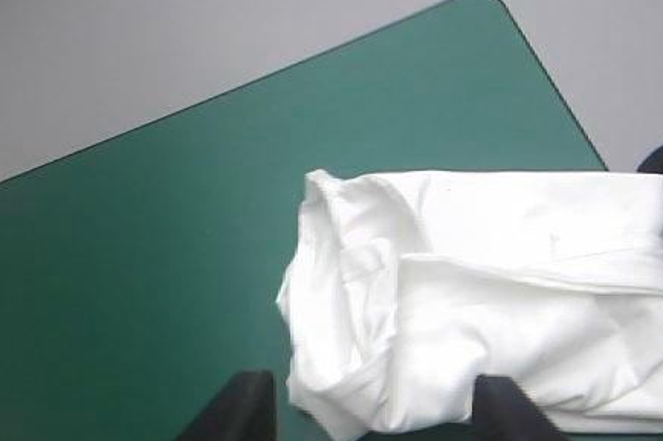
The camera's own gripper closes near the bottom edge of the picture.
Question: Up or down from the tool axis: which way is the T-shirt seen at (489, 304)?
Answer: In the gripper's frame, pointing straight at the T-shirt seen at (489, 304) requires the gripper to move down.

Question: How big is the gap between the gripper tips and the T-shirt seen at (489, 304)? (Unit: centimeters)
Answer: The T-shirt is located 36.3 cm from the end effector's fingertips.

